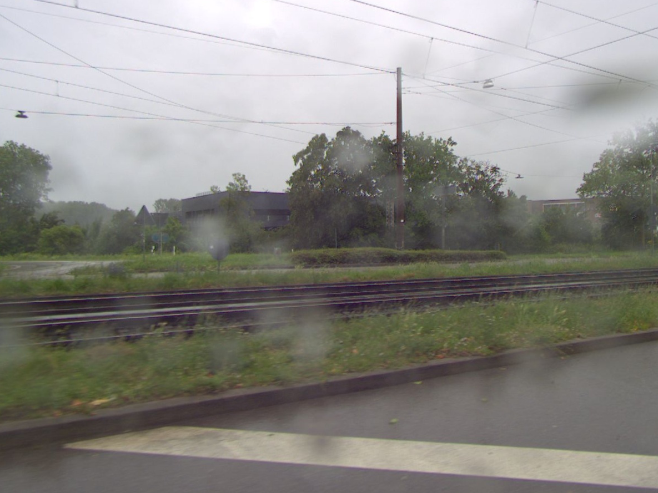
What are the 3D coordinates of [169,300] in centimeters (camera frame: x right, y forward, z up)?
(-298, 1020, -97)

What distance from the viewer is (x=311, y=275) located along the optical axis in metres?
14.7

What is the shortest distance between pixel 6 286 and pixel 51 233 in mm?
63693

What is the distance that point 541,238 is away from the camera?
55258 mm

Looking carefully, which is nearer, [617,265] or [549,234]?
[617,265]

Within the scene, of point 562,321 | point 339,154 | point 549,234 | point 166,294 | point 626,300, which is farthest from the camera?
point 549,234

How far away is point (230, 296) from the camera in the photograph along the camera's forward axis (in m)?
10.9

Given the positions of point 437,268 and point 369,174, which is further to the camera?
point 369,174

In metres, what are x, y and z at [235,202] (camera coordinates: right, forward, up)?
(-10.48, 60.99, 4.74)

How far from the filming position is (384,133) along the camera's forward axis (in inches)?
2062

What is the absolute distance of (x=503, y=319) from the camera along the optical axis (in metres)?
7.48

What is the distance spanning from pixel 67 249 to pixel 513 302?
63134 mm

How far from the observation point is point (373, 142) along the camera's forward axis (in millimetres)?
51859

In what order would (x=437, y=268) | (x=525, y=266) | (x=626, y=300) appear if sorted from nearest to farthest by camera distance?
(x=626, y=300) < (x=437, y=268) < (x=525, y=266)

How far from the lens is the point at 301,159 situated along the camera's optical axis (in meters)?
51.5

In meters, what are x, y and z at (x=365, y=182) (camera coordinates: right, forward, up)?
(3.29, 49.28, 5.62)

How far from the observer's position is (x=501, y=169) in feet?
180

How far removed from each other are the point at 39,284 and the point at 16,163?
251 ft

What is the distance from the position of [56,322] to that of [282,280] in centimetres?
685

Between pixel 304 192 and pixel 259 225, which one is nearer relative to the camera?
pixel 304 192

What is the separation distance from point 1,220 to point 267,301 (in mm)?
78429

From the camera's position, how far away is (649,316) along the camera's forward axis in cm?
816

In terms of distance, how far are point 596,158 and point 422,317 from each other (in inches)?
2486
